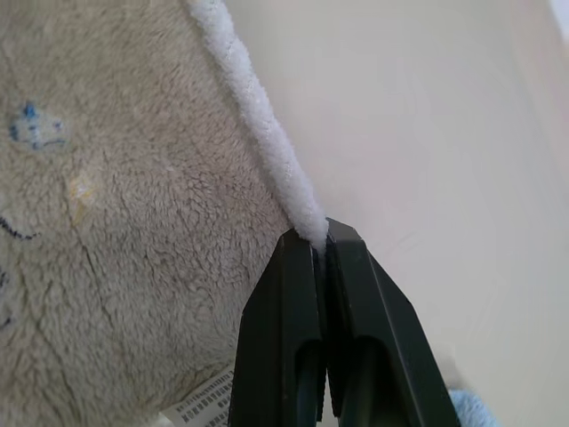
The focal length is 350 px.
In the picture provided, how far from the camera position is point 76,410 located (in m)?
0.071

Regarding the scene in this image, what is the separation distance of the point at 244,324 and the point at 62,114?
2.50 inches

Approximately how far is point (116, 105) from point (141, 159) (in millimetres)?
15

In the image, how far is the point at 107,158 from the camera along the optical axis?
0.084 metres

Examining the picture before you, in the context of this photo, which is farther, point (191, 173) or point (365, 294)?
point (191, 173)

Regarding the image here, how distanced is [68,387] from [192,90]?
0.247 ft

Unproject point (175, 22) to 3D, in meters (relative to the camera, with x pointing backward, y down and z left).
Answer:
(-0.093, -0.050, 0.028)

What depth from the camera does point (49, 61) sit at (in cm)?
8.1

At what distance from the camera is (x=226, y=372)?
0.289 feet

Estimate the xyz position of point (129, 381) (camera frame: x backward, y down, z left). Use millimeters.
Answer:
(-80, 39, 35)

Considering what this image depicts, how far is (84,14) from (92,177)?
4.1cm

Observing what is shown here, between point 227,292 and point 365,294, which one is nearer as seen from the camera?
point 365,294

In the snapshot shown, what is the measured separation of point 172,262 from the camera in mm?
87

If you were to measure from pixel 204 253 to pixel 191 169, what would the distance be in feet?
0.072

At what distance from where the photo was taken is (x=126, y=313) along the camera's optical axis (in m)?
0.081

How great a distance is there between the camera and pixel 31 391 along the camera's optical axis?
0.225 ft

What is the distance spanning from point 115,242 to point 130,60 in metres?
0.046

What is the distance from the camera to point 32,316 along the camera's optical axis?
71 millimetres

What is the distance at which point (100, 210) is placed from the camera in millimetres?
82

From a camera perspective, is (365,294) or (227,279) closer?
(365,294)

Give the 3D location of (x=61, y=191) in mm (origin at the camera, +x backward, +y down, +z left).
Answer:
(-78, -5, 49)
